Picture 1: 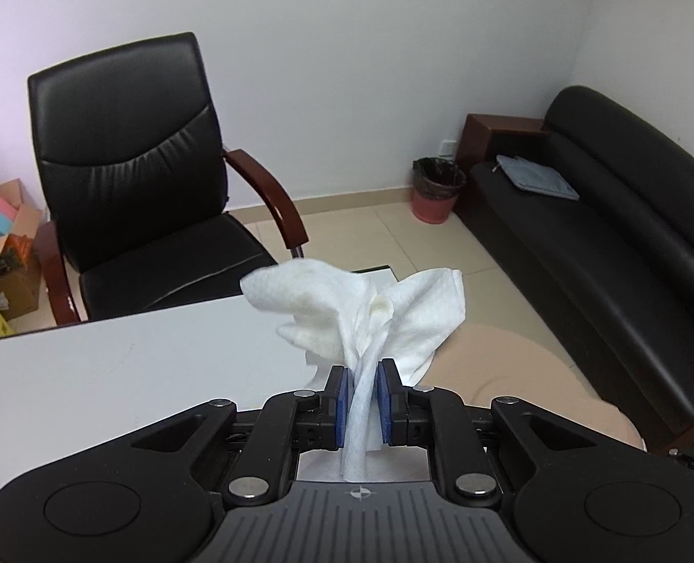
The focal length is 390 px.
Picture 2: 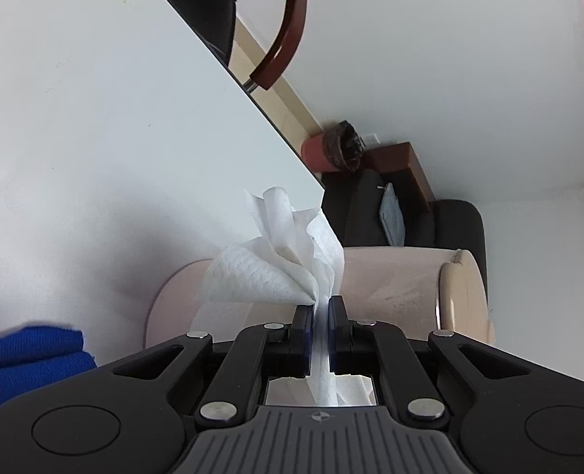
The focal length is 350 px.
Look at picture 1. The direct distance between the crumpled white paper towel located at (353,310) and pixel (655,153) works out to 1.9 m.
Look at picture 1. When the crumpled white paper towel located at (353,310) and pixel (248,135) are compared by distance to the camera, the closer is the crumpled white paper towel located at (353,310).
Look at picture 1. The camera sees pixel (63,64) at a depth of 0.6 m.
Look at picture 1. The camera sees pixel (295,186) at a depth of 1.8 m.
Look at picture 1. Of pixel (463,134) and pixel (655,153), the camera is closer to pixel (655,153).
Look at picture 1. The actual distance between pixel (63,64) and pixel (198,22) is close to 0.6 m.
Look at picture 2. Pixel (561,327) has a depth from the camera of 1.5 m.
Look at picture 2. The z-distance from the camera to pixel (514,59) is 1.2 m.
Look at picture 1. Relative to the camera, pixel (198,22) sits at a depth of 1.1 m.
